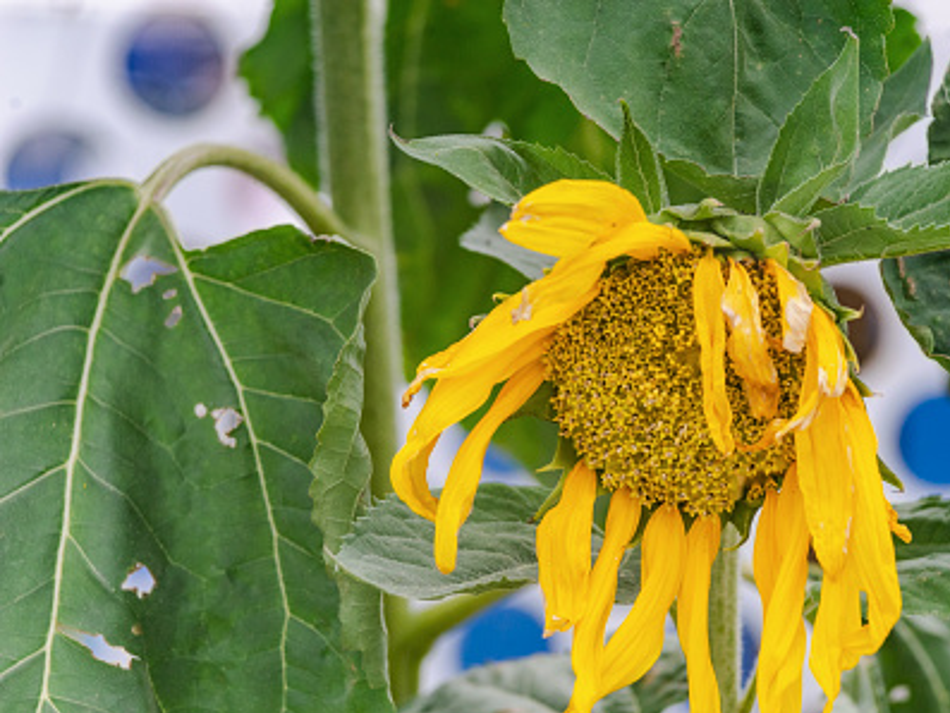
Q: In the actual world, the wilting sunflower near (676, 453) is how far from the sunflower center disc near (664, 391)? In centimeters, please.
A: 2.1 cm
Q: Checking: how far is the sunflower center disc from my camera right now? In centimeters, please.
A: 71.8 cm
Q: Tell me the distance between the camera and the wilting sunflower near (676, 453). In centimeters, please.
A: 72.3 cm
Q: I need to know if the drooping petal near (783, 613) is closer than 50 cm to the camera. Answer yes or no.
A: No
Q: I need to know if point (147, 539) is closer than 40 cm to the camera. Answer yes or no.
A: No
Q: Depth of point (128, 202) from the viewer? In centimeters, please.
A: 95.0 cm
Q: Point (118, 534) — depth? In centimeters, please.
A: 88.5 cm
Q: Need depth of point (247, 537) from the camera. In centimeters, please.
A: 88.4 cm
